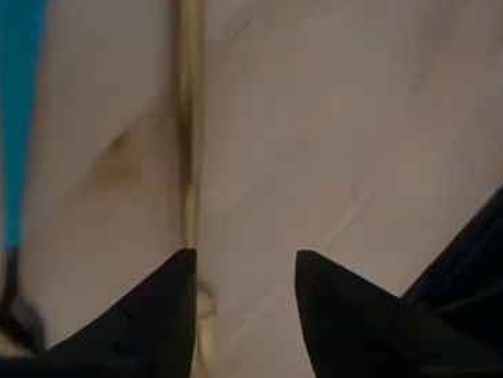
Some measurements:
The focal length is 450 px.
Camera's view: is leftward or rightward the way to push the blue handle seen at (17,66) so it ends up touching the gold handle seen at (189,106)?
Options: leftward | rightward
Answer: rightward
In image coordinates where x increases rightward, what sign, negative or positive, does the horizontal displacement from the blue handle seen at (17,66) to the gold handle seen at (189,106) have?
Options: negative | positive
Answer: positive
